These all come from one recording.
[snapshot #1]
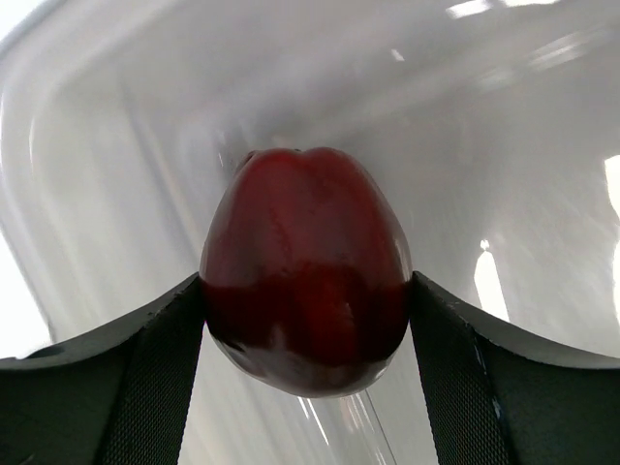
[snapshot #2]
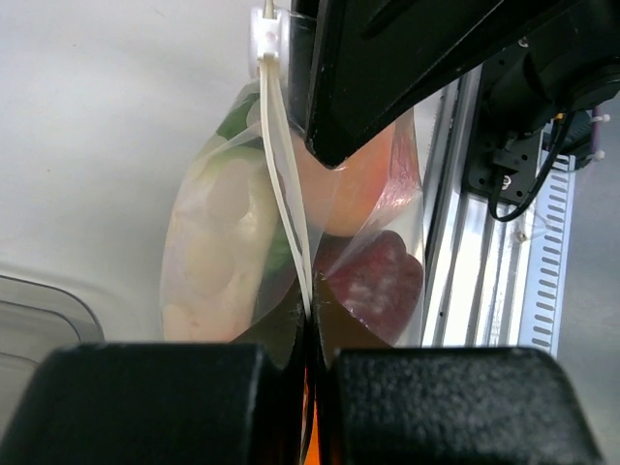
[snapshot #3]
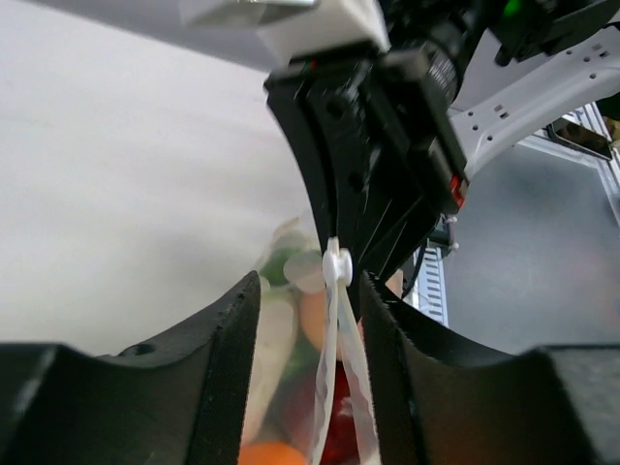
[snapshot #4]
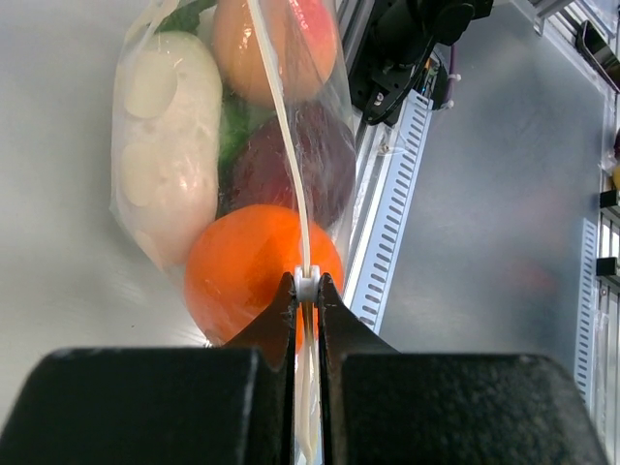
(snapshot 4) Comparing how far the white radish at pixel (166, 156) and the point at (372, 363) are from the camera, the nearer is the point at (372, 363).
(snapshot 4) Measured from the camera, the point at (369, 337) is 3.3 inches away.
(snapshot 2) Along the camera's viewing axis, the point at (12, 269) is 11.8 inches out.
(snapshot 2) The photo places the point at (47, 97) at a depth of 13.3 inches.
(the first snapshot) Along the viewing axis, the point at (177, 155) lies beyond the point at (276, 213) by 3.3 inches.
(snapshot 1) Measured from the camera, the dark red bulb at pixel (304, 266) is 4.4 inches away.
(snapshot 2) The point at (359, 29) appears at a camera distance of 3.8 inches.
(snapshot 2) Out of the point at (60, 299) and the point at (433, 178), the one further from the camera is the point at (433, 178).
